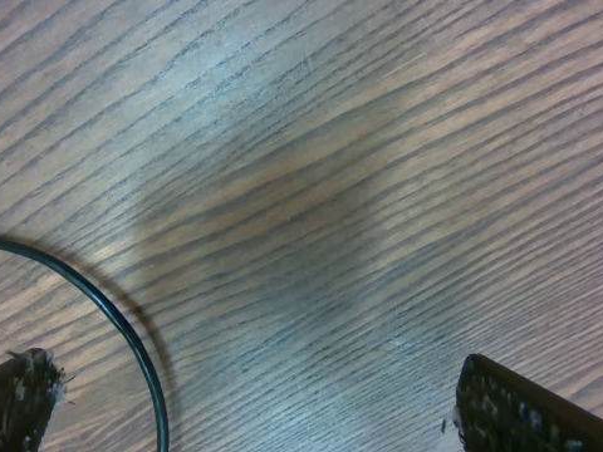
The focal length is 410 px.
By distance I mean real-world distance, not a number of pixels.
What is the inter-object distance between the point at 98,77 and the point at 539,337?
0.745 ft

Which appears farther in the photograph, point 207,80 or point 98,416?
point 98,416

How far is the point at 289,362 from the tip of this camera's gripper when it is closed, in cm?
10.0

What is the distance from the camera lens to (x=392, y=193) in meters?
0.179

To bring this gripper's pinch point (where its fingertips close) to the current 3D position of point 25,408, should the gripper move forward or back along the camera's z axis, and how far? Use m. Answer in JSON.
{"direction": "back", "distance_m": 0.019}

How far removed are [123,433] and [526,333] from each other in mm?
197

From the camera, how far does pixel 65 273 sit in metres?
0.171

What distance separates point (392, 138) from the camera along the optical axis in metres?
0.175

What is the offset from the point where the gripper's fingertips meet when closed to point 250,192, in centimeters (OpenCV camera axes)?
(-1.3, -4.9, 7.9)

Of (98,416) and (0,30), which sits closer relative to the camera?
(0,30)

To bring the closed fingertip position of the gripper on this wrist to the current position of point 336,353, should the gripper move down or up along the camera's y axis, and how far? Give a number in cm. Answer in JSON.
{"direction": "down", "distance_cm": 2.5}

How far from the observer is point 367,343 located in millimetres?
192

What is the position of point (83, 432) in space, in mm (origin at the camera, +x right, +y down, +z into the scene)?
(-106, 101, 188)

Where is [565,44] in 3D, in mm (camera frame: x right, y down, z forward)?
(106, -73, 174)

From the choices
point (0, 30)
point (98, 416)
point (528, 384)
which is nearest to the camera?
point (528, 384)

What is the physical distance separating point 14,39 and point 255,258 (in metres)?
0.133

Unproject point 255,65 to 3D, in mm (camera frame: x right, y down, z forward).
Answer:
(-19, -65, 164)

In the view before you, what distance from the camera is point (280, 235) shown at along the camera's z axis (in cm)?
17.8

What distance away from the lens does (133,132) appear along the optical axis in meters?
0.164

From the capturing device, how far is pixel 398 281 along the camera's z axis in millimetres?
188

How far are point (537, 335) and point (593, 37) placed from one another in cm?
13.0

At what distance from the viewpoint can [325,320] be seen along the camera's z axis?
0.617 ft

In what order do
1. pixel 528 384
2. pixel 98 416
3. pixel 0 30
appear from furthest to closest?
pixel 98 416 → pixel 0 30 → pixel 528 384

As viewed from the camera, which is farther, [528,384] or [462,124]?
[462,124]

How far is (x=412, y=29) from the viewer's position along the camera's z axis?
16.7 cm

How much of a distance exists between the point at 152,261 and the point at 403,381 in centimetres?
13.0

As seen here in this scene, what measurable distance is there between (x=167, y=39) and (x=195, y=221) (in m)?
0.075
